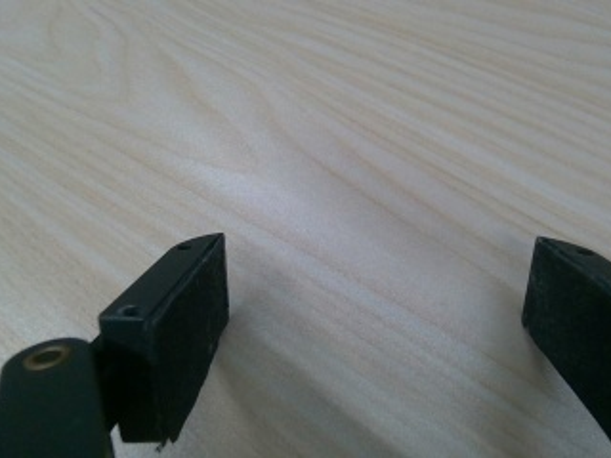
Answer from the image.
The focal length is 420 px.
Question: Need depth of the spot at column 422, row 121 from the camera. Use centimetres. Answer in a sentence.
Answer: The spot at column 422, row 121 is at a depth of 13.6 cm.

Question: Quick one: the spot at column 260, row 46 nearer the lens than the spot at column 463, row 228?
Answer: No

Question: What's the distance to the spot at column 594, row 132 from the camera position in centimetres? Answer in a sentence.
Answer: The spot at column 594, row 132 has a depth from the camera of 13.0 cm.

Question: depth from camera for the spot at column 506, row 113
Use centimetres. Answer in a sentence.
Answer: Seen from the camera, the spot at column 506, row 113 lies at a depth of 13.6 cm.

